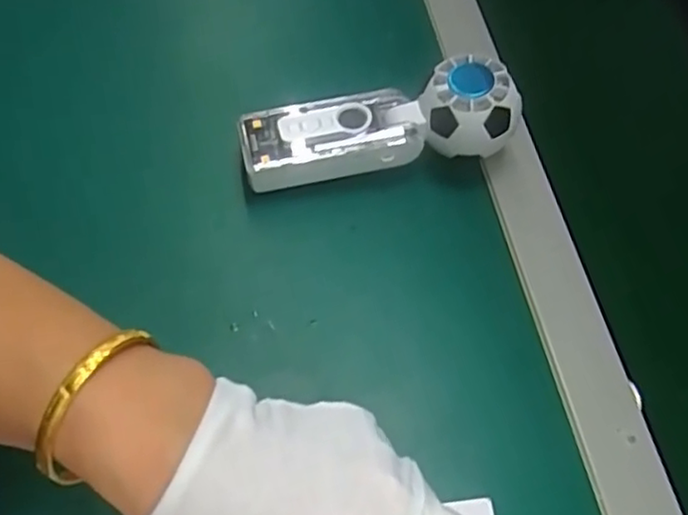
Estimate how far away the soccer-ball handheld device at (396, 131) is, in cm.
40.0
